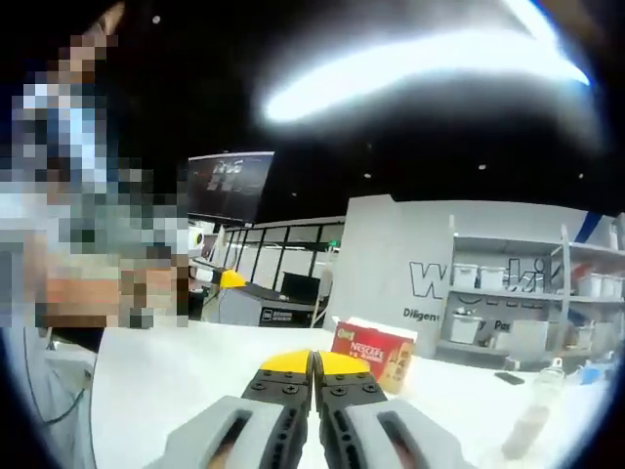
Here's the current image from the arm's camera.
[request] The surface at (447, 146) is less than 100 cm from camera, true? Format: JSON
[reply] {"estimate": false}
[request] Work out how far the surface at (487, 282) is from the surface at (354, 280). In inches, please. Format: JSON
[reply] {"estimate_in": 71.5}
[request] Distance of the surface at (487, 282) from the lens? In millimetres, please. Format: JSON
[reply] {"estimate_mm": 1488}
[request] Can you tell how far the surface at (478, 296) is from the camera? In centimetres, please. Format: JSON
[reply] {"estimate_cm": 189.8}
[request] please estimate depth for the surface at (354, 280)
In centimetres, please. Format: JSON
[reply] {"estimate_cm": 290.6}
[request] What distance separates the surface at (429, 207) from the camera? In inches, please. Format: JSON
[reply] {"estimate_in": 104.0}
